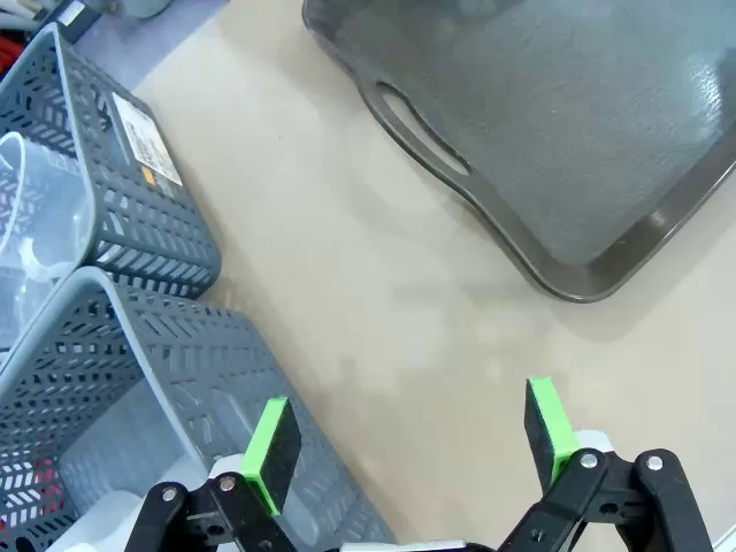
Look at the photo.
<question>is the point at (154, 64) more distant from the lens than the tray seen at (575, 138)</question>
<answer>yes</answer>
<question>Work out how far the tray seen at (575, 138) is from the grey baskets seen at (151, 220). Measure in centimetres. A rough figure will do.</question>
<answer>About 26 cm apart.</answer>
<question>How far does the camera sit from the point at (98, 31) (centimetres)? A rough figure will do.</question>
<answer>174 cm, roughly.</answer>
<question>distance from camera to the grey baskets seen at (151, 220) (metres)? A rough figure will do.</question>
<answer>0.21 m from the camera.</answer>
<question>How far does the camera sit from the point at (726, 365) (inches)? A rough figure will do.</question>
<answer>It's 8 in away.</answer>
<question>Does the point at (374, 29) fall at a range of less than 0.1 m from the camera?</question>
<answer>no</answer>
